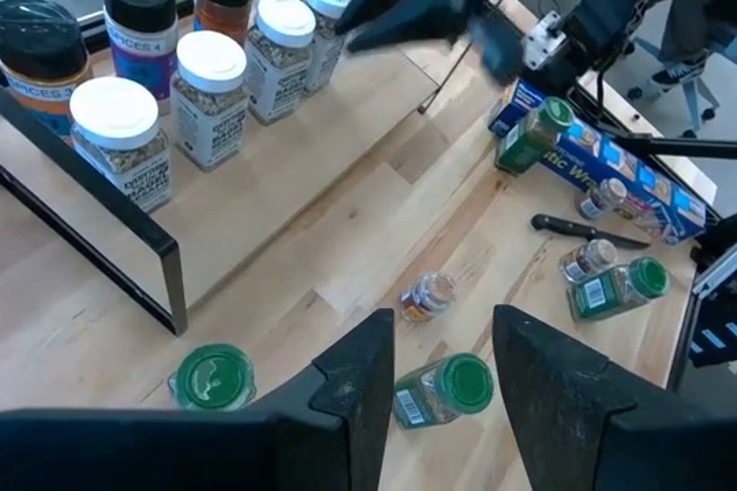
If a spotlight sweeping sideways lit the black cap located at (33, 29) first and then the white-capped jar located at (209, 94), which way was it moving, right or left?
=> Right
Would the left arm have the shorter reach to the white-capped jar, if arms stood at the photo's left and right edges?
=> Yes
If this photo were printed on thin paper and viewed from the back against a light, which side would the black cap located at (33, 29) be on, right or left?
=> Right
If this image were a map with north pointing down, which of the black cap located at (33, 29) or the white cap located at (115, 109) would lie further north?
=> The white cap
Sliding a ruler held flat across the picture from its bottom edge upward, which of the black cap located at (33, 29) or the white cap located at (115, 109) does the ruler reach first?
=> The white cap
